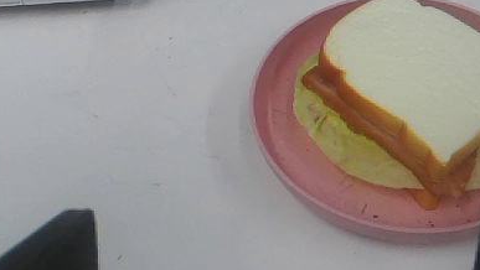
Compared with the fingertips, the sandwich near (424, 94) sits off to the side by 0.092 metres right.
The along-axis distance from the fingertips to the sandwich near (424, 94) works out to 0.260 metres.
